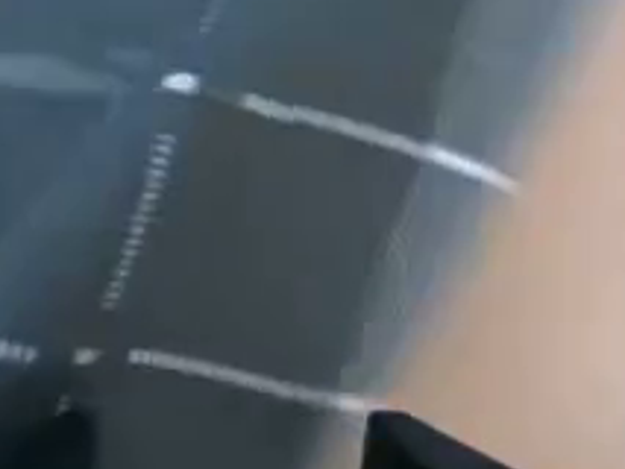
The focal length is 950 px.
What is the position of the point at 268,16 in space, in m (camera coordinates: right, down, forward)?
(-0.006, -0.030, 0.132)

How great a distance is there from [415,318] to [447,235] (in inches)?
0.49

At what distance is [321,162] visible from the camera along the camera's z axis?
13.1 centimetres

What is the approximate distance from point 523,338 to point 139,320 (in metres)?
0.055

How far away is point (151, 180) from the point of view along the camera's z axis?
0.122 metres

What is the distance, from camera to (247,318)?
0.124 meters

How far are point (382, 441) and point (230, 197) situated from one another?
0.134 ft

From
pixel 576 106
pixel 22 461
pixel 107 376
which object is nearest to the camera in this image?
pixel 22 461

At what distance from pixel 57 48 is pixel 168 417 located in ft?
0.179

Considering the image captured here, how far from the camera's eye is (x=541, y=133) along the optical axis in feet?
0.478

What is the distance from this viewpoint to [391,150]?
13.6cm

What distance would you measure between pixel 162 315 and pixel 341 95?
39 mm

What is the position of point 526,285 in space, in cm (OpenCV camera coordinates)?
(2.9, 0.7, 14.1)

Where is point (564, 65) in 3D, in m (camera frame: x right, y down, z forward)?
(0.035, -0.024, 0.148)

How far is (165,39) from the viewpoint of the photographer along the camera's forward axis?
134 mm

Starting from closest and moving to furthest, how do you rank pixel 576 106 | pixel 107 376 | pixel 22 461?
1. pixel 22 461
2. pixel 107 376
3. pixel 576 106

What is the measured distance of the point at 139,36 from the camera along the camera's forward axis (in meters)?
0.134

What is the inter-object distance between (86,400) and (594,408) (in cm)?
7.0

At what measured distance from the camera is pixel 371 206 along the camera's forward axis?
134 millimetres

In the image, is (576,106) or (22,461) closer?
(22,461)

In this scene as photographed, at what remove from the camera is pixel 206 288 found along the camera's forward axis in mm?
122
